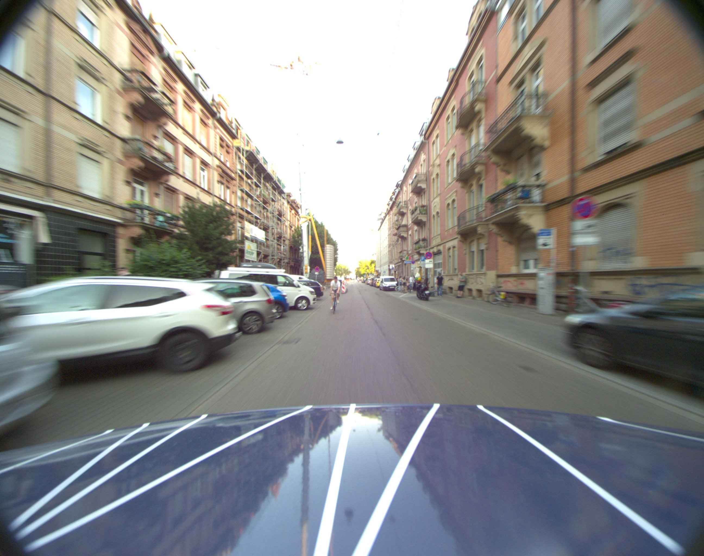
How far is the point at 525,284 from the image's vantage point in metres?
10.9

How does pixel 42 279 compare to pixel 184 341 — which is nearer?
pixel 184 341

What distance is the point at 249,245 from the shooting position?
26.8 metres

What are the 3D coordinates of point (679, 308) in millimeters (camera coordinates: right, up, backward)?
(3934, -334, -2981)

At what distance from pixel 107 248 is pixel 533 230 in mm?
19533

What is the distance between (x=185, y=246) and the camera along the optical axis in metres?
14.9

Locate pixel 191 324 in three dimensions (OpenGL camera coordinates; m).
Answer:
(-2.71, -0.73, -4.12)

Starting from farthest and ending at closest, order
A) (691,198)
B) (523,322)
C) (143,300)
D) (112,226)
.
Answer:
(112,226), (523,322), (691,198), (143,300)

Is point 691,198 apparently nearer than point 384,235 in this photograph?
Yes

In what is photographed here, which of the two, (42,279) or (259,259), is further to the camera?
(259,259)

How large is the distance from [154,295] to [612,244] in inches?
464

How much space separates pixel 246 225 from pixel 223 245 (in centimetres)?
1175

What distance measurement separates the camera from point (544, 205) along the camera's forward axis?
9792mm

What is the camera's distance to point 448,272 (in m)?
20.3

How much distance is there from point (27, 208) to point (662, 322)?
1753cm

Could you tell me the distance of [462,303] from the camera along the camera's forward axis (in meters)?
14.5

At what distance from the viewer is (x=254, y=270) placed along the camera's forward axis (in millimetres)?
12031

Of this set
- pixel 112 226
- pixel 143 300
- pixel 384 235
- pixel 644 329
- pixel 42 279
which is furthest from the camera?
pixel 384 235

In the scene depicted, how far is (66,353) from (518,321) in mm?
11034

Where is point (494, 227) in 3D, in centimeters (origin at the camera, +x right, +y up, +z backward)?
(664, 250, -1167)

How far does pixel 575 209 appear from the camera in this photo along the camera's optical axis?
20.6 ft

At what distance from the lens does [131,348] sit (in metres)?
3.71

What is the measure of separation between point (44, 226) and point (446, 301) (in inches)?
776
